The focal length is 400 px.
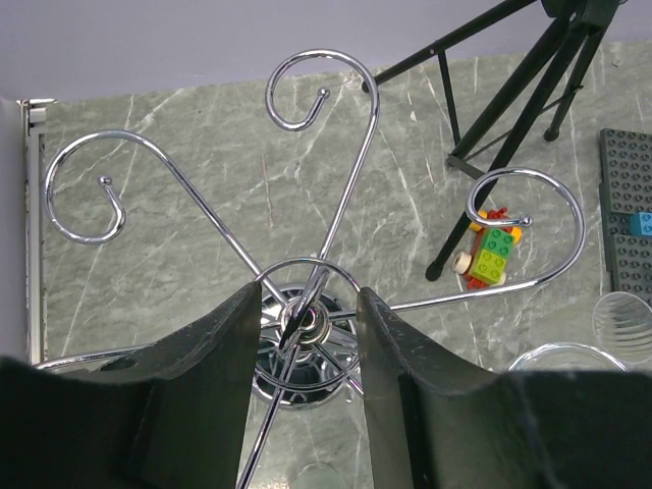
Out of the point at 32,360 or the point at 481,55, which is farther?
the point at 481,55

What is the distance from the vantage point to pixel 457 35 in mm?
390

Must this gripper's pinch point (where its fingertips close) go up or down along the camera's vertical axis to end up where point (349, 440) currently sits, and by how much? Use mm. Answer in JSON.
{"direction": "down", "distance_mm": 204}

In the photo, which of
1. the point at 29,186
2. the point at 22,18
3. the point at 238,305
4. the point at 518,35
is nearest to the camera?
the point at 238,305

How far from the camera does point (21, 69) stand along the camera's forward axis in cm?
49.7

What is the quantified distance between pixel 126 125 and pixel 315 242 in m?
0.30

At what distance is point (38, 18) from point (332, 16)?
0.33 meters

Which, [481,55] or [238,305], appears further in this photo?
[481,55]

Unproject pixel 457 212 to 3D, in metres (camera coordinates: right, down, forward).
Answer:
(0.180, -0.047, 0.538)

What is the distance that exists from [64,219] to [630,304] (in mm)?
726

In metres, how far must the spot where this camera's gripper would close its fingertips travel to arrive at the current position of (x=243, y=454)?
0.37

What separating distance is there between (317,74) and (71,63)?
0.32 m

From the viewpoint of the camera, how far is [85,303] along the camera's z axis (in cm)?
47.4

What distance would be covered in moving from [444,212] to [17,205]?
56.5cm

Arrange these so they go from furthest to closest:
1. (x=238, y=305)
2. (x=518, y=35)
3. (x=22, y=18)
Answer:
(x=518, y=35) > (x=22, y=18) > (x=238, y=305)

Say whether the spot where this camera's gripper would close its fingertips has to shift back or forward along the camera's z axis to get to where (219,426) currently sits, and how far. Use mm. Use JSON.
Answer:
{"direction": "back", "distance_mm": 55}

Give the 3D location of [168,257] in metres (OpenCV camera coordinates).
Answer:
(-0.194, 0.013, 0.495)

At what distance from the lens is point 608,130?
561 mm

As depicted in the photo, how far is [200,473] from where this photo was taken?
0.08m

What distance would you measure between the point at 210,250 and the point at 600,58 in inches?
26.24

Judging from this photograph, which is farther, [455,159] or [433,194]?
[433,194]

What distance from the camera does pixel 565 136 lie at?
58.2cm

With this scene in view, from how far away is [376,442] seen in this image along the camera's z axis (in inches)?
3.72

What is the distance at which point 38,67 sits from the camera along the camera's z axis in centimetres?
49.7

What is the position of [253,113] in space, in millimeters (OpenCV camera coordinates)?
(-100, -187, 556)

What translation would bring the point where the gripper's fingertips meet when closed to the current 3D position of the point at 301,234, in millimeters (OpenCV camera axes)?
(-24, -33, 365)

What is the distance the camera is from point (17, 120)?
54.7cm
